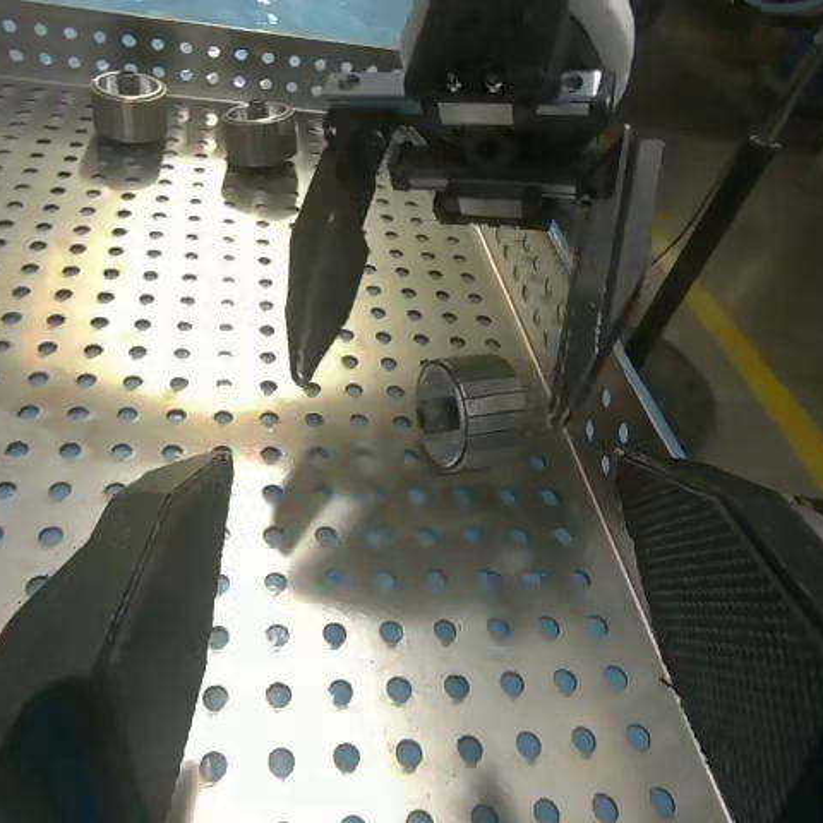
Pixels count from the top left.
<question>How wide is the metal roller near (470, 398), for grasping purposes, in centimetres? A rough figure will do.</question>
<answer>It measures about 4 centimetres.</answer>
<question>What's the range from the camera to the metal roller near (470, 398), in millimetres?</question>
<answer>Roughly 212 millimetres from the viewpoint.</answer>
